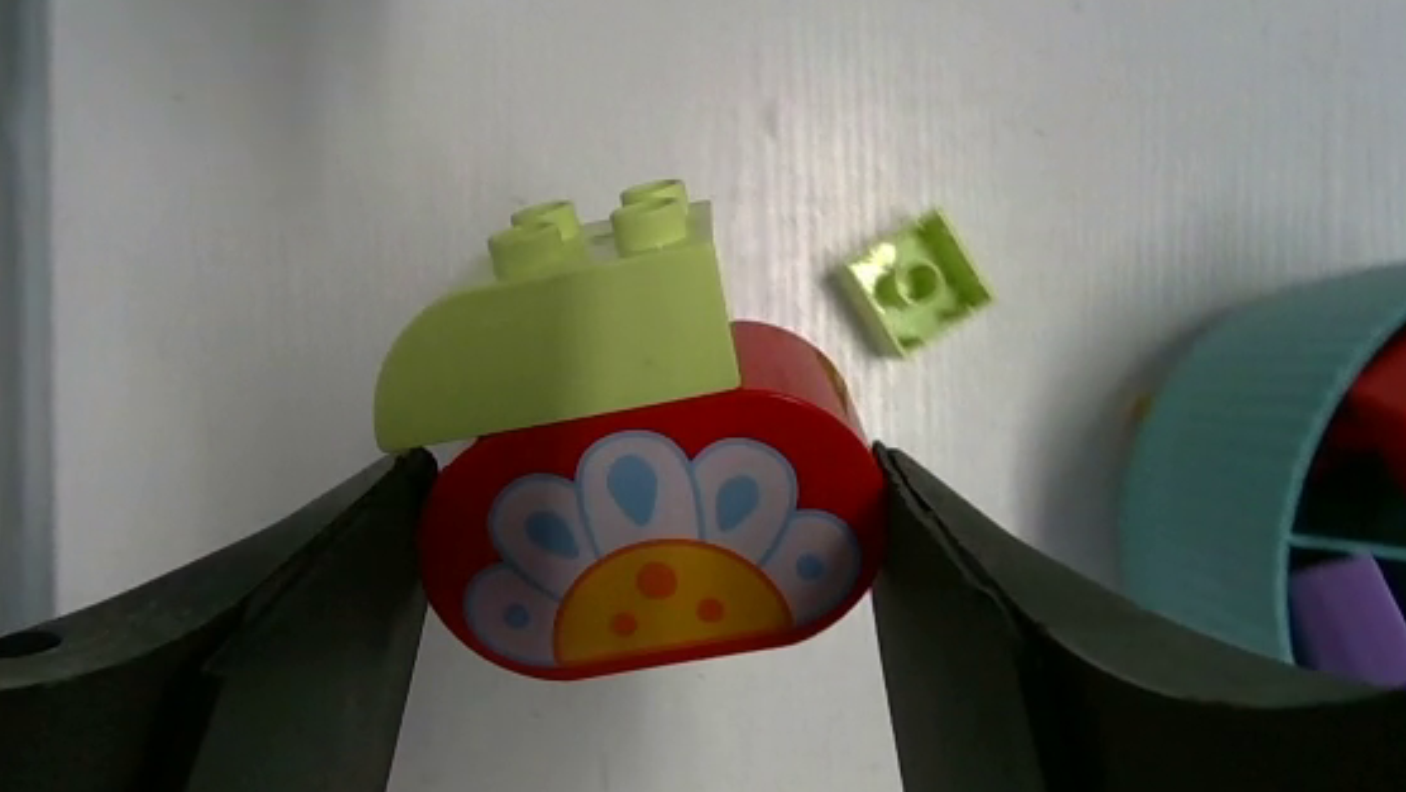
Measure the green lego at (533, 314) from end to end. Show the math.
Real size ≈ 4.1 cm
Endpoints: (396, 341), (719, 280)
Size in the image = sqrt((719 - 396)^2 + (341 - 280)^2) = 329 px
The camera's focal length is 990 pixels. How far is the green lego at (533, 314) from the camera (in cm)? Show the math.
Depth = focal length * real size / size in the image = 990 * 4.1 / 329 = 12.3 cm
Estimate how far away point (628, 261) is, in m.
0.121
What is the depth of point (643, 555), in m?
0.131
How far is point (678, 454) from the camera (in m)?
0.126
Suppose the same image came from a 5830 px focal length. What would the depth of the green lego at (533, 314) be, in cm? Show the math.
Depth = focal length * real size / size in the image = 5830 * 4.1 / 329 = 72.7 cm
